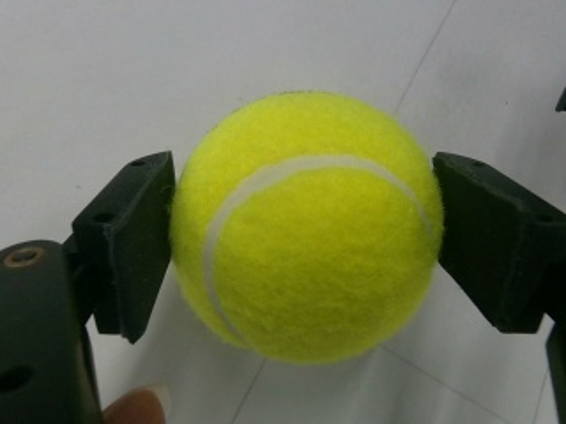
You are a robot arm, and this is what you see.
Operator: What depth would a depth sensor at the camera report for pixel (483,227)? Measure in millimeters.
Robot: ~87 mm
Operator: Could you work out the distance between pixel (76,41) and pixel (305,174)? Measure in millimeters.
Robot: ~120 mm
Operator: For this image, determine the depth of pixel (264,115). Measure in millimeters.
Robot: ~87 mm
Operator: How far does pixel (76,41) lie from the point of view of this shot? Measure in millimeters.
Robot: ~144 mm
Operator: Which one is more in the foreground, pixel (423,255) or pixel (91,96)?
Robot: pixel (423,255)
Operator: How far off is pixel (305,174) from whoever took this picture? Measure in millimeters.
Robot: ~78 mm
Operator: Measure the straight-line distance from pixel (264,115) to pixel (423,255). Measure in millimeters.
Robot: ~48 mm
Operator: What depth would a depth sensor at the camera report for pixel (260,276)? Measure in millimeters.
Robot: ~80 mm
